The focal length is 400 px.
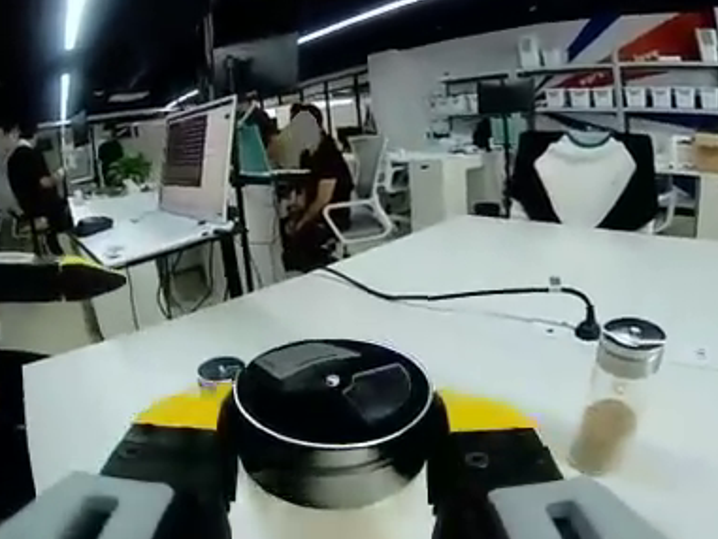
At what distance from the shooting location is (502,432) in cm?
8.2

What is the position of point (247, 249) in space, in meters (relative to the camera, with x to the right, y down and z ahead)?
(-0.584, -0.098, 2.032)

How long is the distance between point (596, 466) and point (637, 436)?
7.2cm

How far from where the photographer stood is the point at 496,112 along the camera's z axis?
3.443m

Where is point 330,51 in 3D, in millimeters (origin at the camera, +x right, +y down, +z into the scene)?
(-412, -3399, 5539)

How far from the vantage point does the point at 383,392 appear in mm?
100

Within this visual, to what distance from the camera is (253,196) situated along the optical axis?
2.083 metres

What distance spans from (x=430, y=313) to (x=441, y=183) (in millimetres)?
2996

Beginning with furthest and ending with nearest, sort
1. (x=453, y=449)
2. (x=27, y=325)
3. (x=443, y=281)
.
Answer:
1. (x=27, y=325)
2. (x=443, y=281)
3. (x=453, y=449)

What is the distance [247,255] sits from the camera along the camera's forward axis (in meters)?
2.035

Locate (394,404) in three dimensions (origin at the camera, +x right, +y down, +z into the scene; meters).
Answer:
(0.009, 0.034, 0.095)

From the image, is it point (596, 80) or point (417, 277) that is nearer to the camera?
point (417, 277)

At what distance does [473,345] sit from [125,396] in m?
0.432

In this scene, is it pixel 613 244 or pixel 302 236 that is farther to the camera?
pixel 302 236

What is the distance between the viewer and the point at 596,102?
3.923m

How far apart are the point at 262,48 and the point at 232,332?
1.793 m

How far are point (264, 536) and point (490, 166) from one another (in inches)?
165.36

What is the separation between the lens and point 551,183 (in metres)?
1.073

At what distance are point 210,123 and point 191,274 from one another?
7.259ft

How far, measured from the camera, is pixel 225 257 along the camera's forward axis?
2.958 feet

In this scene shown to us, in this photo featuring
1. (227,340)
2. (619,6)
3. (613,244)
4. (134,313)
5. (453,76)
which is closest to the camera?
(227,340)

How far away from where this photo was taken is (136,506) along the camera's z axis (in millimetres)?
48
